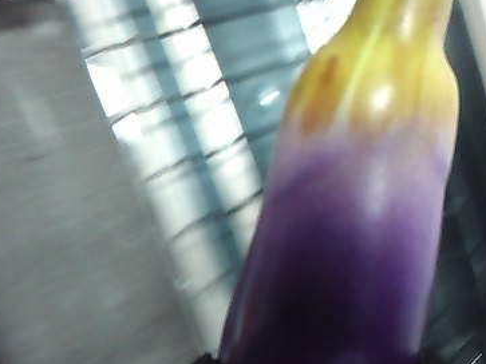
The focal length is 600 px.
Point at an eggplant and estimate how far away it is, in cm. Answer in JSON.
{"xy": [320, 341], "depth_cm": 10.1}
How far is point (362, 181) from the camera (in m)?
0.104
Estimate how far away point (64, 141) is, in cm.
27.7
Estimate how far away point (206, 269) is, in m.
0.315
